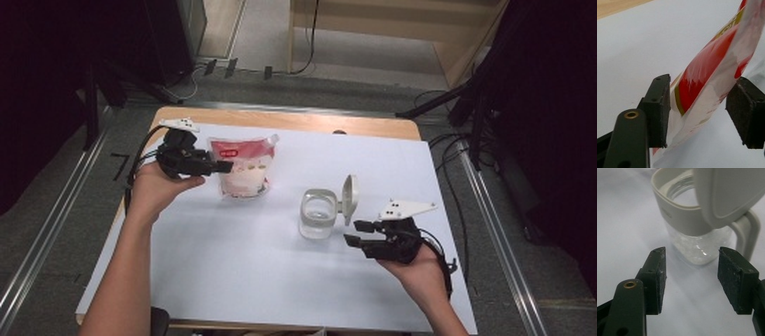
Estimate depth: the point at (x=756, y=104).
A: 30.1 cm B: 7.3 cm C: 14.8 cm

B: 7.3 cm

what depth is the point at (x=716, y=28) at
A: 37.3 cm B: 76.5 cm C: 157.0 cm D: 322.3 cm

A: 37.3 cm

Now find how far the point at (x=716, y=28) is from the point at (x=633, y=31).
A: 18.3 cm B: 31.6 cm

A: 18.3 cm

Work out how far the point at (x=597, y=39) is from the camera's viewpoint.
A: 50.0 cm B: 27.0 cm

B: 27.0 cm

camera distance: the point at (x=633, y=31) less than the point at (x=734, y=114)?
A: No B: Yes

A: No

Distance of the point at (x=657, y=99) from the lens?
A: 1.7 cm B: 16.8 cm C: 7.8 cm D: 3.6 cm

C: 7.8 cm

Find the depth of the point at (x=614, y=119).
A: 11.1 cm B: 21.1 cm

B: 21.1 cm

